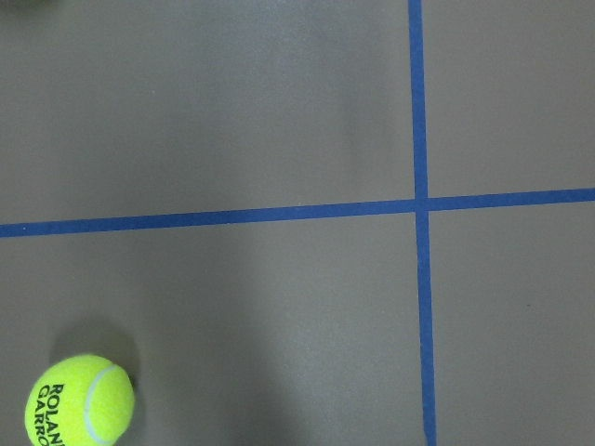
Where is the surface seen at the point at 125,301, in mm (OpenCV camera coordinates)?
(-133, 62, 332)

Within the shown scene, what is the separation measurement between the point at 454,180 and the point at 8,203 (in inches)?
13.41

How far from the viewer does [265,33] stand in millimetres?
320

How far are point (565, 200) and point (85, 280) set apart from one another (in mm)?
378

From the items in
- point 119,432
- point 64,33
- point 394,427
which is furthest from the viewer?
point 394,427

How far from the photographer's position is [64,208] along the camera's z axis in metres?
0.33

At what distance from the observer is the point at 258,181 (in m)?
0.33

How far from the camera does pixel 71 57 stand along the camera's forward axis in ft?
1.05

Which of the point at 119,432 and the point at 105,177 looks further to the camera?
the point at 105,177

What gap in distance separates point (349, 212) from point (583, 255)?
0.19m

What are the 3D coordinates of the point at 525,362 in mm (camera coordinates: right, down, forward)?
(181, 112, 340)

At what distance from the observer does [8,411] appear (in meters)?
0.34

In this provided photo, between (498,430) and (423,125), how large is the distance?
25.1 centimetres

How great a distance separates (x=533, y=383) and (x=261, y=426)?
0.719 feet

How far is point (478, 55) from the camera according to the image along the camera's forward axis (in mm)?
323

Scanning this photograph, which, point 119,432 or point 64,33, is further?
point 64,33

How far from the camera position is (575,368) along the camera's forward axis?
34.1cm

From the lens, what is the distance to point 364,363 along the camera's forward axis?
33.9 cm

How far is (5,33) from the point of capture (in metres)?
0.32

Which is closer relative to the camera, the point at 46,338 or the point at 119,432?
the point at 119,432

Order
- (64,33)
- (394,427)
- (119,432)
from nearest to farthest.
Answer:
(119,432), (64,33), (394,427)

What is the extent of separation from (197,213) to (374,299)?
0.500ft

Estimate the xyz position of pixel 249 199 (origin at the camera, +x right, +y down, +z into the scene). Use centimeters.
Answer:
(-3.7, -1.7, 32.8)
